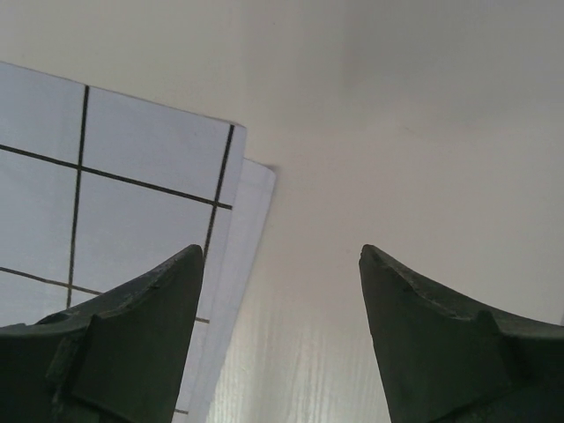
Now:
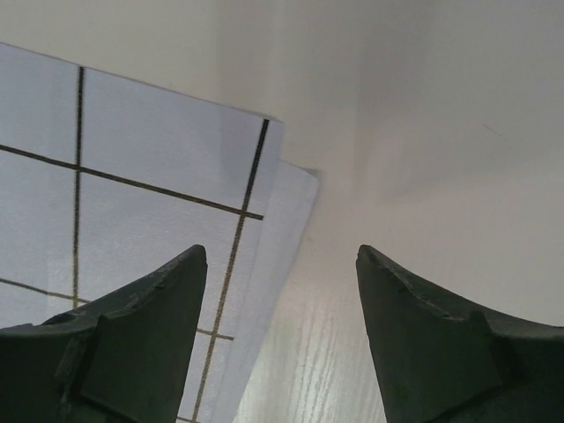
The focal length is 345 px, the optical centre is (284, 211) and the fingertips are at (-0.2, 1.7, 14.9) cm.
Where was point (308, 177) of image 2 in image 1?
[268, 172]
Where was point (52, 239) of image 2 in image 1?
[53, 230]
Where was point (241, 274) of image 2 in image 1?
[214, 259]
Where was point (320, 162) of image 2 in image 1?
[277, 159]
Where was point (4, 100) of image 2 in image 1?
[23, 112]
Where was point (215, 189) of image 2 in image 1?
[192, 183]
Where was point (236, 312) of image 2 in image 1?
[211, 295]
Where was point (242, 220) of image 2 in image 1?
[214, 210]
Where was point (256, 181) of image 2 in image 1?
[226, 176]
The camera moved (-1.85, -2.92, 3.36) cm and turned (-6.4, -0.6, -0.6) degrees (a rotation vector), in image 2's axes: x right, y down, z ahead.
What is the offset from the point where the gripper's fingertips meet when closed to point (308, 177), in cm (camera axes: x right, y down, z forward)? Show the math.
Same point in image 1: (268, 172)
Lens distortion: small
With the camera's turn undone = (268, 172) rotated by (6.4, 0.6, 0.6) degrees = (272, 132)
Shift in y = 132 - 177 = -45 px
Pixels from centre = 132 - 211 = -79 px
Depth = (focal length * move down - pixels from centre * move ahead) / shift = (345 * (-2.92) - (-79) * 3.36) / (-45) = (-1007.4 - (-265.44)) / (-45) = -741.96 / (-45) = 16.5 cm
Right of the camera = (x - centre x) * depth / focal length = (308 - 284) * 16.5 / 345 = 1.1 cm
Down from the camera = (y - centre y) * depth / focal length = (177 - 211) * 16.5 / 345 = -1.6 cm
Offset = (right, down, depth) - fingertips = (1.1, -1.6, 16.5) - (-0.2, 1.7, 14.9) = (1.3, -3.3, 1.6) cm
Between the fingers? no
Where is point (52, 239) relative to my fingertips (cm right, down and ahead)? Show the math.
Same point in image 1: (53, 230)
Lens distortion: small
With the camera's turn undone = (53, 230) rotated by (6.4, 0.6, 0.6) degrees = (58, 189)
Shift in y = 189 - 239 = -50 px
Pixels from centre = 189 - 211 = -22 px
Depth = (focal length * move down - pixels from centre * move ahead) / shift = (345 * (-2.92) - (-22) * 3.36) / (-50) = (-1007.4 - (-73.92)) / (-50) = -933.48 / (-50) = 18.7 cm
Right of the camera: about -12.8 cm
Down from the camera: about 1.5 cm
Offset = (right, down, depth) - fingertips = (-12.8, 1.5, 18.7) - (-0.2, 1.7, 14.9) = (-12.6, -0.2, 3.8) cm
Between the fingers? no
